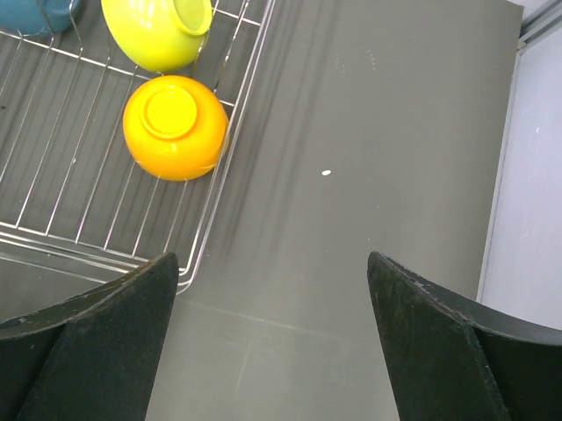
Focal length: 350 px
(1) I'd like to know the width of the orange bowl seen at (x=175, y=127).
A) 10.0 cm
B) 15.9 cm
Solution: A
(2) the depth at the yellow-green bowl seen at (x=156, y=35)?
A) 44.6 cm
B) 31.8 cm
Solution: B
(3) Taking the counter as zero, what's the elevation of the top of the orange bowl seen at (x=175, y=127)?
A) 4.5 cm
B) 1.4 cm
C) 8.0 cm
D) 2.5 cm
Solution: C
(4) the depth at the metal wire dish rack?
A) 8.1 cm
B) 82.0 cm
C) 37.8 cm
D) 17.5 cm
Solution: C
